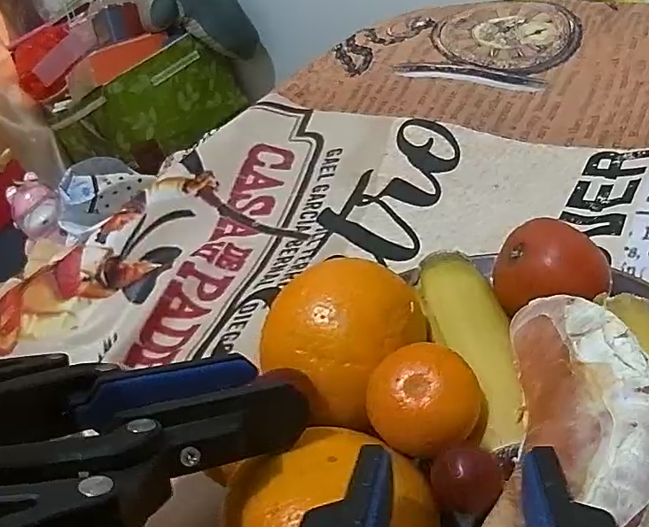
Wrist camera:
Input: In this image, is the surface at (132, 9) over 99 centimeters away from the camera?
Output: yes
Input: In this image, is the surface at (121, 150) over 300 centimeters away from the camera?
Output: no
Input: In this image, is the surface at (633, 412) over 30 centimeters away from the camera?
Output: no
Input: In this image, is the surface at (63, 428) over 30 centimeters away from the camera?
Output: no
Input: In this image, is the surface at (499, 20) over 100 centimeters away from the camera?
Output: no
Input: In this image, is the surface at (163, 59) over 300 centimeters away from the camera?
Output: no
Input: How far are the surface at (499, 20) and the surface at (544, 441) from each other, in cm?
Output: 44.0 centimeters
